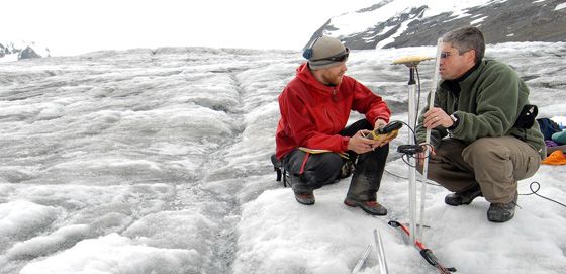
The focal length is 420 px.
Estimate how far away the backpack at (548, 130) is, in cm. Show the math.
Endpoints: (541, 117), (551, 139)
Real size ≈ 30.5 cm
Size in pixels = √((551 - 541)² + (139 - 117)²) = 24 px
Depth = focal length · real size / size in pixels = 420 · 30.5 / 24 = 533.8 cm
